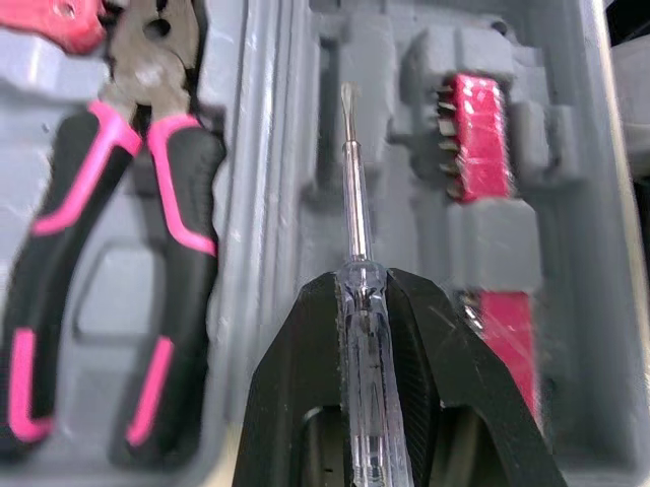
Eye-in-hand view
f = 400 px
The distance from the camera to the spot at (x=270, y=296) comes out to 116 millimeters.
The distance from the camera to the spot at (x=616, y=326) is 128 millimeters.
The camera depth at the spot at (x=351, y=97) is 127 millimeters.
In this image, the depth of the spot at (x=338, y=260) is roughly 127 millimeters.
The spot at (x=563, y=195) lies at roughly 144 millimeters from the camera.
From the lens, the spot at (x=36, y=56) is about 123 millimeters away.
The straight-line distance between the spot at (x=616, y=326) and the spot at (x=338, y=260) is 92 millimeters.
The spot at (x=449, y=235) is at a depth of 132 millimeters.
